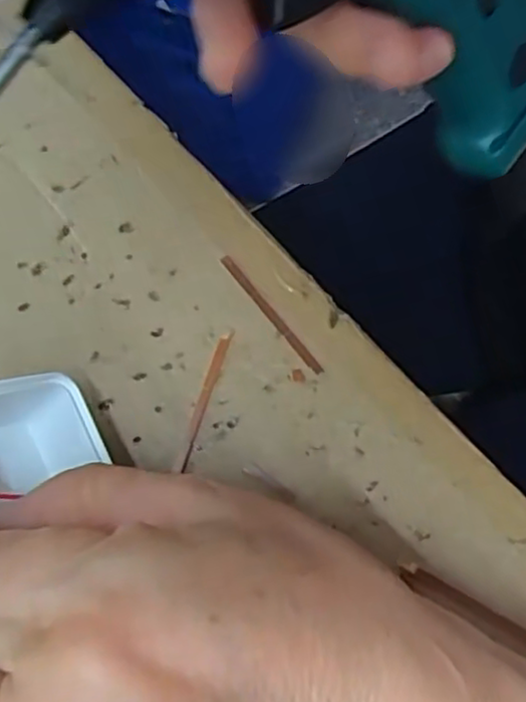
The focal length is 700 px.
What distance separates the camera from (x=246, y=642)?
4.52 inches

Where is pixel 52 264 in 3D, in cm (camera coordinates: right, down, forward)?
(-6.7, -2.7, 22.2)

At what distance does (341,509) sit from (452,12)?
135 mm

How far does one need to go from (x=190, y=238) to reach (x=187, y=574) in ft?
0.417

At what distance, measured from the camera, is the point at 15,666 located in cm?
11.1

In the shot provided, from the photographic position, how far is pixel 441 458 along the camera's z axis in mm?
201

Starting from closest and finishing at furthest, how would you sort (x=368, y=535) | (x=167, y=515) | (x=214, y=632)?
(x=214, y=632), (x=167, y=515), (x=368, y=535)

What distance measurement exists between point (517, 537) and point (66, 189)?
173 millimetres

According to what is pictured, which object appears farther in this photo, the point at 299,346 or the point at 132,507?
the point at 299,346

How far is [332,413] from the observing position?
8.08 inches

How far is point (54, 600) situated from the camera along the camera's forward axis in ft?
0.368

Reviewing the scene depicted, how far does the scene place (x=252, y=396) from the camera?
0.683ft

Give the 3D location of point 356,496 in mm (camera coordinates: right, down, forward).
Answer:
(26, 41, 200)

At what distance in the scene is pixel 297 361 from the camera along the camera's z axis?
210 mm

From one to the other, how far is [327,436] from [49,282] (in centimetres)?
9.9

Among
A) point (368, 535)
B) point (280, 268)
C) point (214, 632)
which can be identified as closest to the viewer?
point (214, 632)

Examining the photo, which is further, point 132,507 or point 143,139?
point 143,139

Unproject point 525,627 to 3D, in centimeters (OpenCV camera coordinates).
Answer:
(6.9, 7.3, 18.8)

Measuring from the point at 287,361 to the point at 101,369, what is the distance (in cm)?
5.6

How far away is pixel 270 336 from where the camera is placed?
21.2 centimetres

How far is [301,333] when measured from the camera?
0.211 metres

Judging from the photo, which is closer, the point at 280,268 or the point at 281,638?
the point at 281,638
